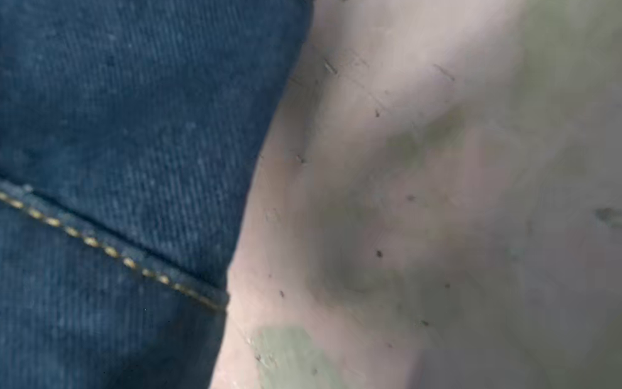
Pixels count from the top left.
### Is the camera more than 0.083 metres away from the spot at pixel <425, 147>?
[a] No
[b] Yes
b

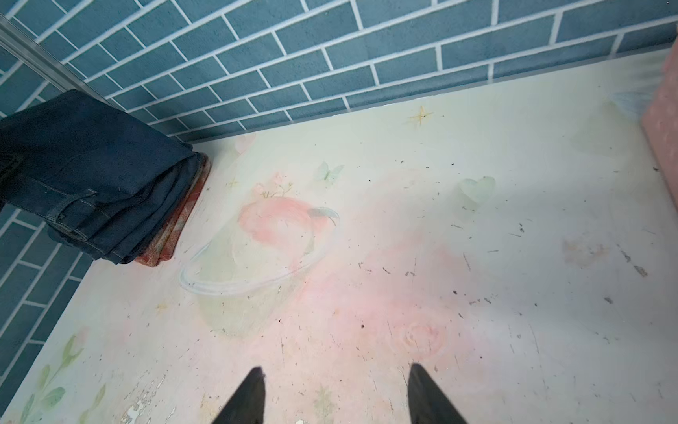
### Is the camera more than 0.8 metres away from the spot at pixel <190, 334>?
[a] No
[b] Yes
a

